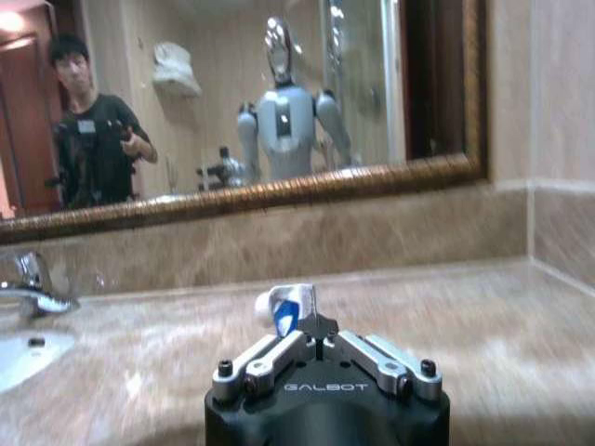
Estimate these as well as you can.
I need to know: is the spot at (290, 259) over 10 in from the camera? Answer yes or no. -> yes
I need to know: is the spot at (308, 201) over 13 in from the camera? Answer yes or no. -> yes
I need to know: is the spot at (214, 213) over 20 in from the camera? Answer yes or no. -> yes
